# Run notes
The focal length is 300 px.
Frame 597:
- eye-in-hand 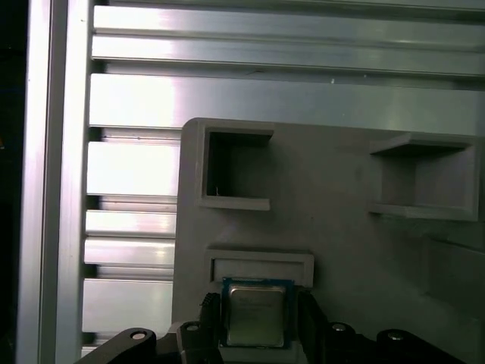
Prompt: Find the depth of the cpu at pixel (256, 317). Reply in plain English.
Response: The estimated depth of the cpu at pixel (256, 317) from the camera is 15.5 cm.

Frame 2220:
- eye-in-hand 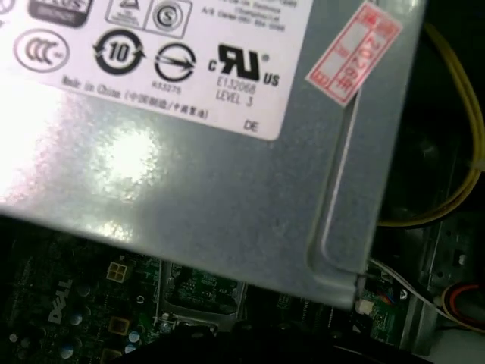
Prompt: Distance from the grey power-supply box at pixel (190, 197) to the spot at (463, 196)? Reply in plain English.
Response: The grey power-supply box at pixel (190, 197) lies at a distance from the spot at (463, 196) of about 12.0 cm.

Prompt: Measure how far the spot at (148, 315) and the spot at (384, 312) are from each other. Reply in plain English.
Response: The segment joining the spot at (148, 315) and the spot at (384, 312) has a length of 14.0 cm.

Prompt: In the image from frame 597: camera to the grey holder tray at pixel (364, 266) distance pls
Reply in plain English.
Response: The grey holder tray at pixel (364, 266) lies at roughly 17.1 cm from the camera.

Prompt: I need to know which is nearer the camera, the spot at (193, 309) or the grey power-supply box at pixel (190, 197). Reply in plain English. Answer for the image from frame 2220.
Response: Between the spot at (193, 309) and the grey power-supply box at pixel (190, 197), the lens is nearest to the grey power-supply box at pixel (190, 197).

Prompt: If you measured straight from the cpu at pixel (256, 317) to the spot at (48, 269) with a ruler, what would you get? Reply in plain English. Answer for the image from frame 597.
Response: The cpu at pixel (256, 317) and the spot at (48, 269) sit about 12.4 cm from each other.

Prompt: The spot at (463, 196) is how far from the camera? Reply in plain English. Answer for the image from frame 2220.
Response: The z-distance from the camera to the spot at (463, 196) is 11.6 cm.

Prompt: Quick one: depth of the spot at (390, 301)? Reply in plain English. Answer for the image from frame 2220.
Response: The camera sees the spot at (390, 301) at a depth of 16.9 cm.

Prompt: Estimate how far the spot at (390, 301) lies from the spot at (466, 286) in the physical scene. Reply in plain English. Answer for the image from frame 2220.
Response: Taking depth into account, the spot at (466, 286) and the spot at (390, 301) are 3.8 cm apart.

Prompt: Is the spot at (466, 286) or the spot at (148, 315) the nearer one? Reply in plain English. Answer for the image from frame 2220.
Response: Comparing the spot at (466, 286) with the spot at (148, 315), the nearer to the camera is the spot at (466, 286).

